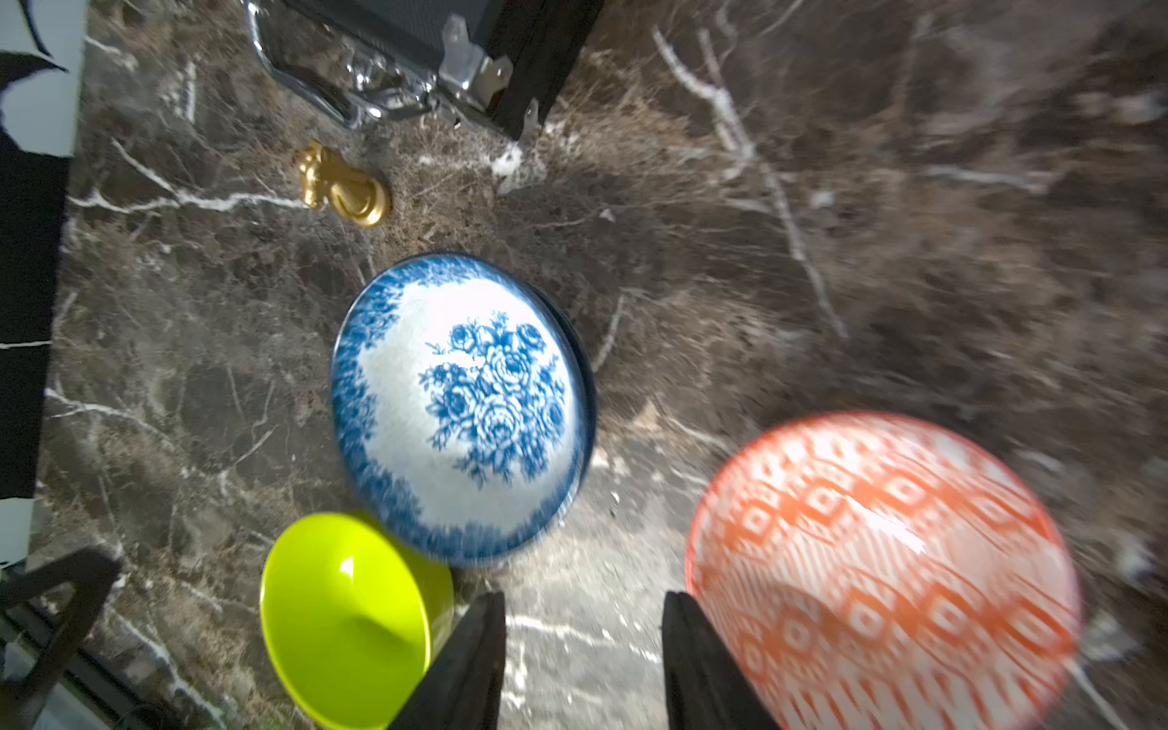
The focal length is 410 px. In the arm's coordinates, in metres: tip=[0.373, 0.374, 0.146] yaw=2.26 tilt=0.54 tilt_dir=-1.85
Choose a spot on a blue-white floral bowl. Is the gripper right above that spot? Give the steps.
Blue-white floral bowl: pixel (464, 399)
Where the gripper would land: (658, 471)
Offset right in the image: about -0.095 m
Offset up in the image: about 0.034 m
Image right, in the arm's axes = (cos(yaw), sin(yaw)) = (cos(2.26), sin(2.26)) = (-0.636, 0.772)
Image up, in the arm's axes = (-sin(yaw), cos(yaw)) = (-0.772, -0.636)
Move = offset right * image right + offset up * image up = -0.095 * (-0.636, 0.772) + 0.034 * (-0.772, -0.636) = (0.034, -0.095) m
Target = tip + move = (0.373, 0.374) + (0.034, -0.095) = (0.407, 0.279) m
Length of the move = sqrt(0.034^2 + (-0.095)^2) = 0.101 m
Lined up (within 0.02 m)? 0.101 >= 0.02, so no
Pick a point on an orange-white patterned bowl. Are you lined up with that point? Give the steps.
Orange-white patterned bowl: pixel (882, 573)
Where the gripper would land: (658, 471)
Offset right in the image: about 0.097 m
Offset up in the image: about -0.030 m
Image right, in the arm's axes = (cos(yaw), sin(yaw)) = (cos(2.26), sin(2.26)) = (-0.636, 0.772)
Image up, in the arm's axes = (-sin(yaw), cos(yaw)) = (-0.772, -0.636)
Move = offset right * image right + offset up * image up = 0.097 * (-0.636, 0.772) + (-0.030) * (-0.772, -0.636) = (-0.039, 0.094) m
Target = tip + move = (0.373, 0.374) + (-0.039, 0.094) = (0.334, 0.468) m
Length of the move = sqrt((-0.039)^2 + 0.094^2) = 0.102 m
Lined up (within 0.02 m)? 0.102 >= 0.02, so no
